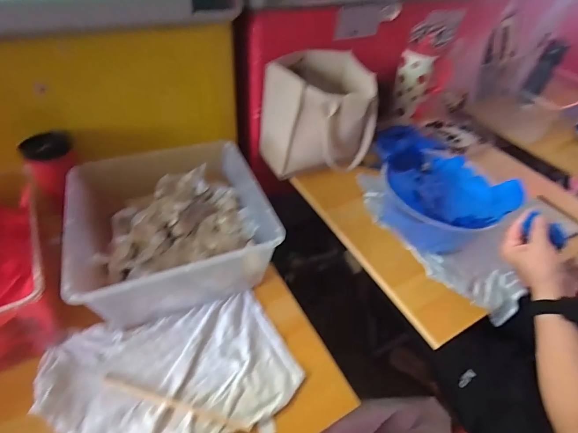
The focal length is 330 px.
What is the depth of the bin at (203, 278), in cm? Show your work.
Endpoints: (63, 233), (285, 233)
Actual size: about 39.2 cm
Size in the image = 285 - 63 = 222 px
Depth = focal length * actual size / size in the image = 330 * 39.2 / 222 = 58.3 cm
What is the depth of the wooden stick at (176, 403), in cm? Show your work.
Endpoints: (104, 378), (250, 431)
Actual size: about 21.4 cm
Size in the image = sqrt((250 - 104)^2 + (431 - 378)^2) = 155 px
Depth = focal length * actual size / size in the image = 330 * 21.4 / 155 = 45.6 cm
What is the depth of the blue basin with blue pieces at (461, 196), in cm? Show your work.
Endpoints: (381, 200), (525, 200)
Actual size: about 28.3 cm
Size in the image = 525 - 381 = 144 px
Depth = focal length * actual size / size in the image = 330 * 28.3 / 144 = 64.9 cm
